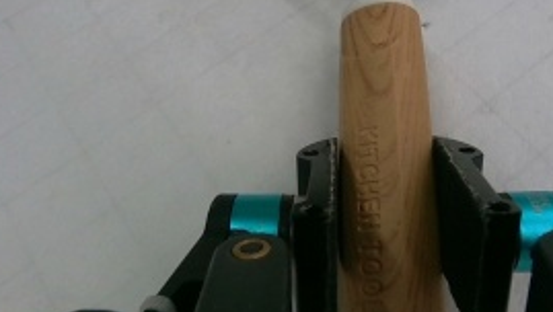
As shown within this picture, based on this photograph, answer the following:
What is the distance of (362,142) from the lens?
0.288ft

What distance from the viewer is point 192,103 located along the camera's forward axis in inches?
5.01

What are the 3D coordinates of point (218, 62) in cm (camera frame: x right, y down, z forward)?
(-1.6, -2.7, 13.1)

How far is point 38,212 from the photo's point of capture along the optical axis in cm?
12.2

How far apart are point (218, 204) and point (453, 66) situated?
77 millimetres

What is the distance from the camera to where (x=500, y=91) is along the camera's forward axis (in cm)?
11.3

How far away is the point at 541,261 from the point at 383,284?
2.7 cm

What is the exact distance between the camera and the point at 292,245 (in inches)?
2.83

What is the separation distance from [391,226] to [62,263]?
0.082 metres

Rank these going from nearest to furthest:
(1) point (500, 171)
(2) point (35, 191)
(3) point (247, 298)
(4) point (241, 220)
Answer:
1. (3) point (247, 298)
2. (4) point (241, 220)
3. (1) point (500, 171)
4. (2) point (35, 191)

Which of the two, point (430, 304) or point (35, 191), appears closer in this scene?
point (430, 304)

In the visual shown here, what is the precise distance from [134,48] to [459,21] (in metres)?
0.095

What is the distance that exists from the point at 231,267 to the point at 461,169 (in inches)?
1.67

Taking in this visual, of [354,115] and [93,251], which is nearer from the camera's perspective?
[354,115]

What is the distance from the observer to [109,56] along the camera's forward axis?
5.46 inches

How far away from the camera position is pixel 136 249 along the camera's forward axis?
114mm

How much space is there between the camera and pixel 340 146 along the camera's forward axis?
0.093 meters

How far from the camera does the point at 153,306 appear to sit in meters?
0.066

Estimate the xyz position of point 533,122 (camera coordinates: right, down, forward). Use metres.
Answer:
(0.067, -0.009, 0.108)

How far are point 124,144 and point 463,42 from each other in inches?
3.84

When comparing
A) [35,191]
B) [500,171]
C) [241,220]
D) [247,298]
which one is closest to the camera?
[247,298]

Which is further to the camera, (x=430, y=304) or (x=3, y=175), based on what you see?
(x=3, y=175)

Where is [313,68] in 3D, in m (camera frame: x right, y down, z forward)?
(0.011, -0.024, 0.125)
